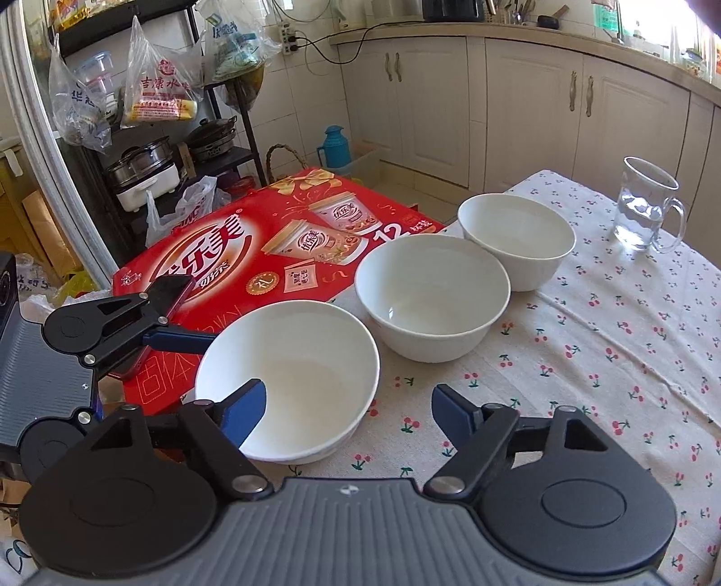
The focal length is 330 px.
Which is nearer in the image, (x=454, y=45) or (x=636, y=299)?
(x=636, y=299)

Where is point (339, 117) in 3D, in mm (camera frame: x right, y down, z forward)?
(-48, -1037, 1605)

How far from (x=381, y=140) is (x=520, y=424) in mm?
1752

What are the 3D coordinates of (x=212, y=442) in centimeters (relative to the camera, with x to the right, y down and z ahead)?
(-3.2, 3.1, 7.0)

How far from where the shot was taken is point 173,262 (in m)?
0.443

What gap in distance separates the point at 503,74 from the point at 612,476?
4.241ft

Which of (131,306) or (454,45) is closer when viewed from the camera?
(131,306)

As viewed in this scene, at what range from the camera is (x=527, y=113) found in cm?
90.6

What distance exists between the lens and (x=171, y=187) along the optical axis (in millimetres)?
967

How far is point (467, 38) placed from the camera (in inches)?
34.23

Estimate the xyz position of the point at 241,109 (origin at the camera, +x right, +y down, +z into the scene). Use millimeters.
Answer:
(-388, -723, 1014)

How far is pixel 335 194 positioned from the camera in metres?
0.501

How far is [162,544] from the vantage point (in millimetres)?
38

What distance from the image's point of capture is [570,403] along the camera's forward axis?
195 mm

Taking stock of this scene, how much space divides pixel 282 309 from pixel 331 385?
61 millimetres

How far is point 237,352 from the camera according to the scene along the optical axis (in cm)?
21.3

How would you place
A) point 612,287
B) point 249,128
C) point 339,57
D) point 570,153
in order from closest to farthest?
point 612,287, point 570,153, point 249,128, point 339,57

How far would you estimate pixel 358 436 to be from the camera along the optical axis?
0.207 metres

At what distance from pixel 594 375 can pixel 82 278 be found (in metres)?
1.093

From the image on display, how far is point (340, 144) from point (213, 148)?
598 mm

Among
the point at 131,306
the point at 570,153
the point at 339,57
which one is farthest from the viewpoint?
the point at 339,57

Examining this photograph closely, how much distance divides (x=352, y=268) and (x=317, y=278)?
40mm

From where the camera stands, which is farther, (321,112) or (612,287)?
(321,112)
